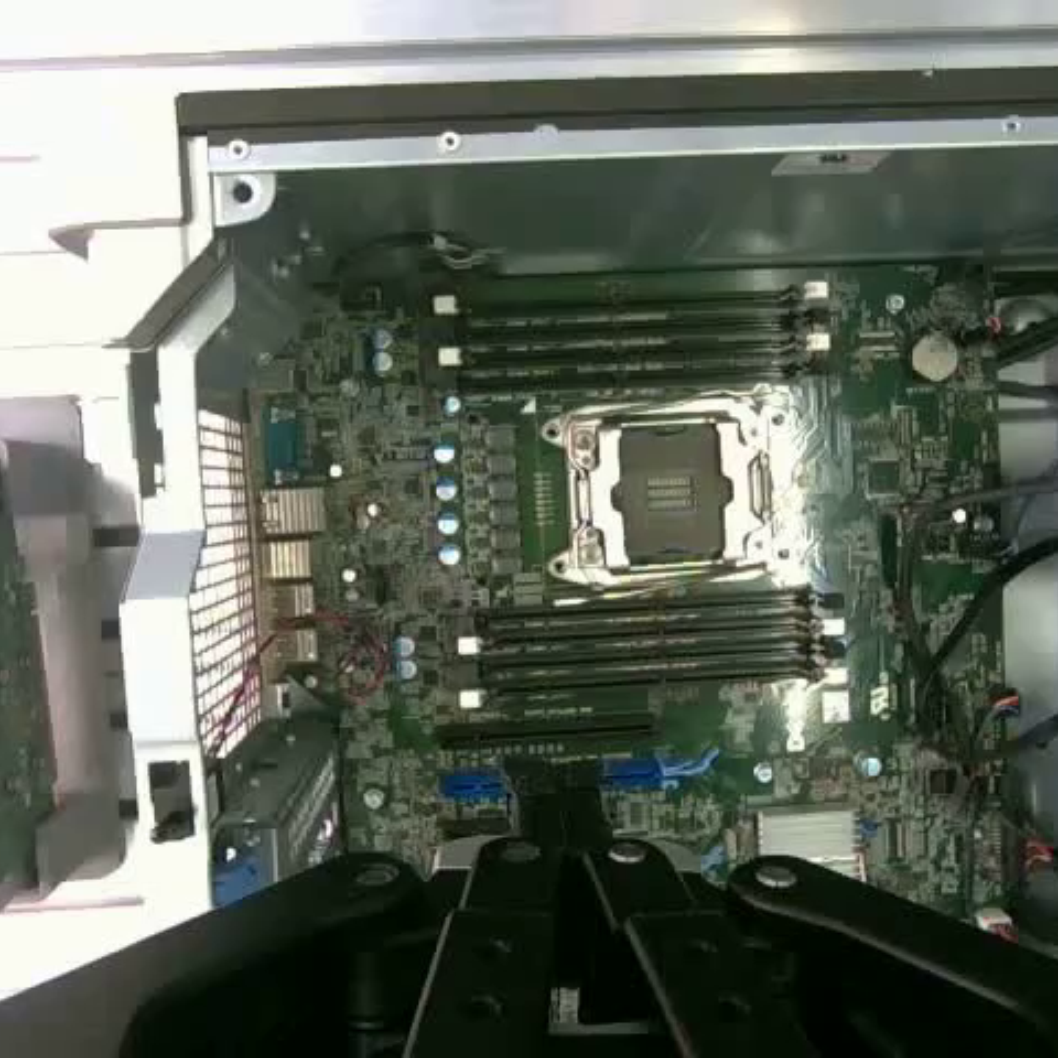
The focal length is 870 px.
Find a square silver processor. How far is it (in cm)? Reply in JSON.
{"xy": [673, 479], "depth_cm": 36.0}
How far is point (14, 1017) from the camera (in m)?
0.07
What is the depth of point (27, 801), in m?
0.33
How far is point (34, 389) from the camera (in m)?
0.37
